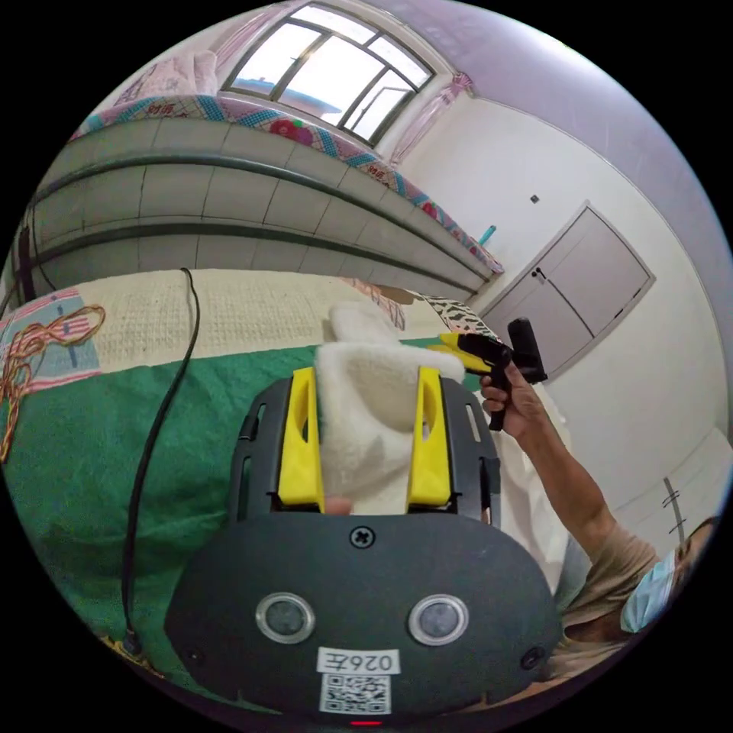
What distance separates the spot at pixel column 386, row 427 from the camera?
~19.9 centimeters
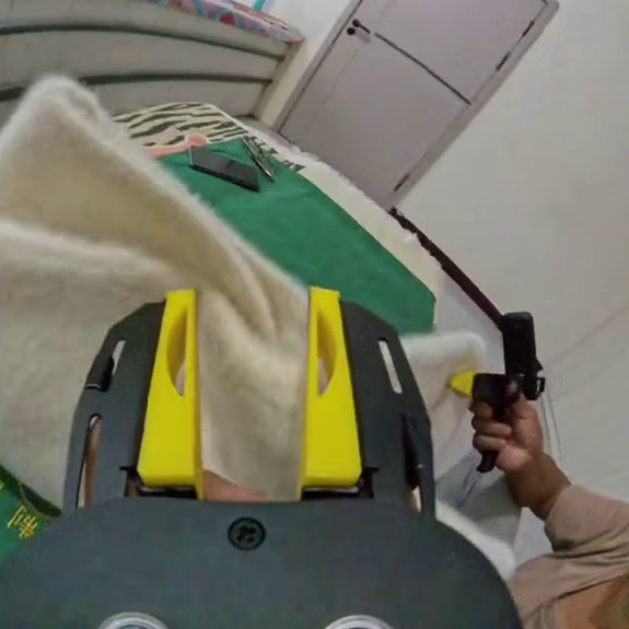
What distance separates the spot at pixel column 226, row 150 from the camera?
~61.5 centimeters
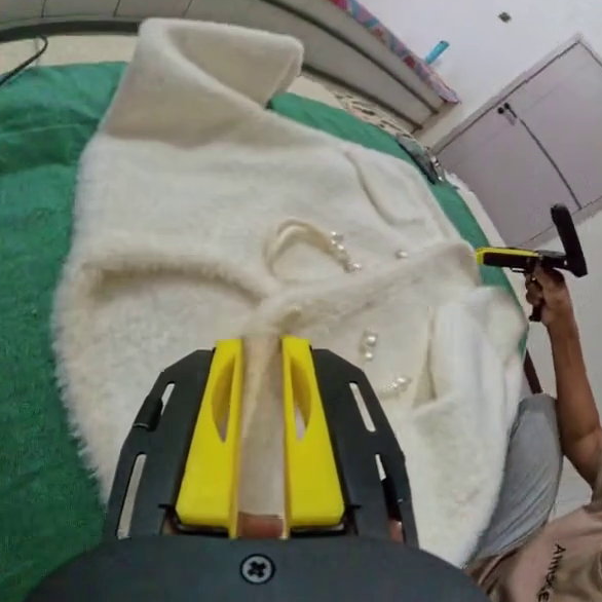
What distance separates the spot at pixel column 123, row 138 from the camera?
~18.4 centimeters
